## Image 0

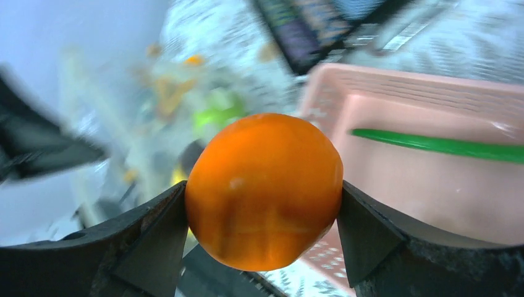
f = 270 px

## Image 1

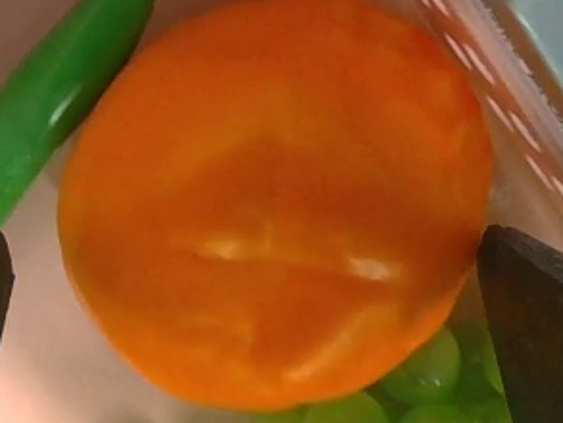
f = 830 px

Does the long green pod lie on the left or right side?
left
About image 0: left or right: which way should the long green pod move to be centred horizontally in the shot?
left
